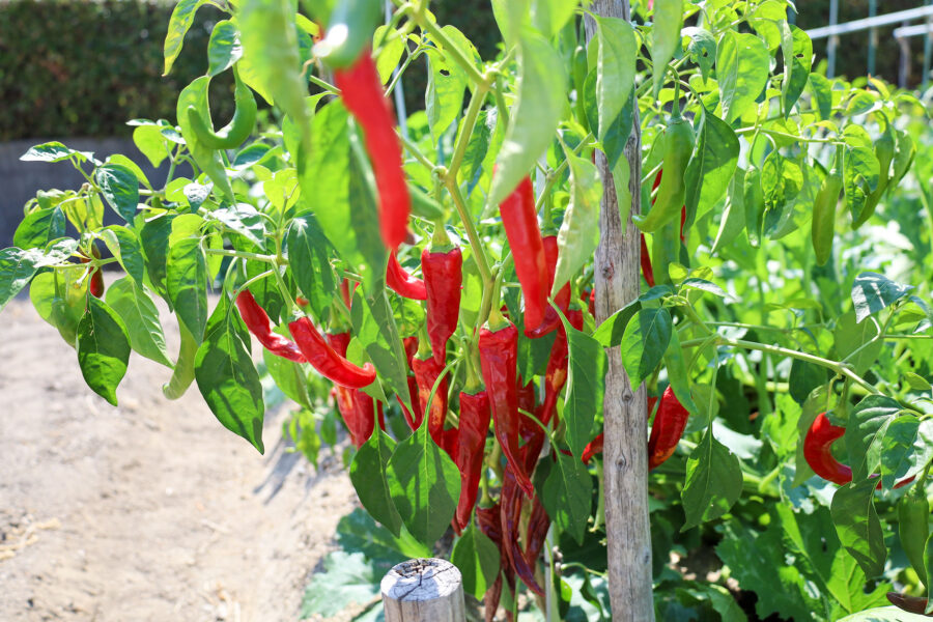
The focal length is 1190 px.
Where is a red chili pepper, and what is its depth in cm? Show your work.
Location: (377, 143)
Opposite edges: (363, 50), (402, 241)
Apparent span = sqrt((402 - 363)**2 + (241 - 50)**2) = 195 px
Actual span ~ 9.0 cm
Distance = focal length * actual span / apparent span = 1190 * 9.0 / 195 = 54.9 cm
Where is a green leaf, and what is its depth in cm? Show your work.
Location: (531, 114)
Opposite edges: (498, 203), (549, 44)
Apparent span = sqrt((549 - 498)**2 + (203 - 44)**2) = 167 px
Actual span ~ 9.0 cm
Distance = focal length * actual span / apparent span = 1190 * 9.0 / 167 = 64.1 cm
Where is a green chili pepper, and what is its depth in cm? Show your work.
Location: (670, 177)
Opposite edges: (656, 230), (685, 119)
Apparent span = sqrt((685 - 656)**2 + (230 - 119)**2) = 115 px
Actual span ~ 9.4 cm
Distance = focal length * actual span / apparent span = 1190 * 9.4 / 115 = 97.3 cm
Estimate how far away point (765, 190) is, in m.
1.109
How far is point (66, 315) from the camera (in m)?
1.052
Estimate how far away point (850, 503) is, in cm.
108.4
